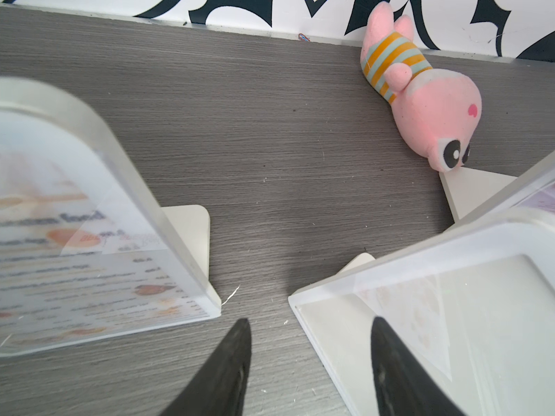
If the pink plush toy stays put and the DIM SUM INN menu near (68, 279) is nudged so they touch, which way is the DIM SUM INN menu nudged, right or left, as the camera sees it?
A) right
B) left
A
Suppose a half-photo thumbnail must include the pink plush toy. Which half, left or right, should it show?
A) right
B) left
A
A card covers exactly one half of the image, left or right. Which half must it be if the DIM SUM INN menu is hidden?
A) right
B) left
B
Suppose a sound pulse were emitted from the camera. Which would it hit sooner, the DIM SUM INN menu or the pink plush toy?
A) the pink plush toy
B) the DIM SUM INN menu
B
